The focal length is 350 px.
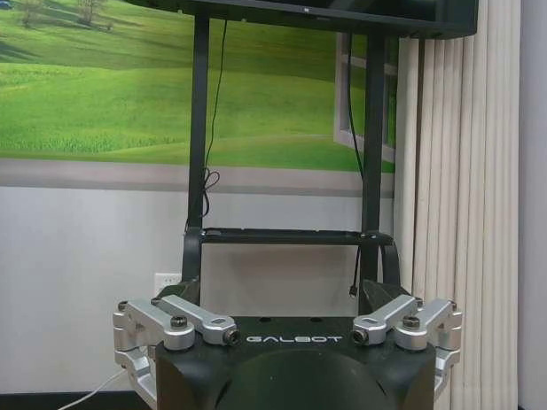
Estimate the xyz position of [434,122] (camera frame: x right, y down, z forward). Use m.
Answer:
(0.474, -0.242, 1.028)

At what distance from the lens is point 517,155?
1057mm

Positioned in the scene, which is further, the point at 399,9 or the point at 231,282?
the point at 231,282

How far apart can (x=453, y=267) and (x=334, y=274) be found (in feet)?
1.159

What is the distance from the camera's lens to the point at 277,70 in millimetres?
1103

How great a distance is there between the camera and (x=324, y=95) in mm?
1123

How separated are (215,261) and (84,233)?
1.333 feet

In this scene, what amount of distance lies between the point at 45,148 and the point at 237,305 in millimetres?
753

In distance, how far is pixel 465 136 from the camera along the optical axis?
103.8 cm

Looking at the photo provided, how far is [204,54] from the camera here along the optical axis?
0.937 m

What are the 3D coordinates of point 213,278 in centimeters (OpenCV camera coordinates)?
(-19.0, 23.3, 108.6)

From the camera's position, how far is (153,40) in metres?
1.052

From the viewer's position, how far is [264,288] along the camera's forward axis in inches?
43.61

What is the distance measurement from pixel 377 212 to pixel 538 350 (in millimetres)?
619

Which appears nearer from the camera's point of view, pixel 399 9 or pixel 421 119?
pixel 399 9

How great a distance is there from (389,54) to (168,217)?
2.906ft

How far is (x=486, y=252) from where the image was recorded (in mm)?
1044

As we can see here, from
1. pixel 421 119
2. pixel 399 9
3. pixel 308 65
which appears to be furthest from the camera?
pixel 308 65

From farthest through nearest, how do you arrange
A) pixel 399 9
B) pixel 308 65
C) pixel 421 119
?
pixel 308 65 > pixel 421 119 > pixel 399 9

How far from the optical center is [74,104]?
1025 mm

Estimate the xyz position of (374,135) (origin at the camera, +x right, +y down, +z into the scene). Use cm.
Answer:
(29.7, -20.3, 102.9)

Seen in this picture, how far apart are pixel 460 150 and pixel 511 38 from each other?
378mm
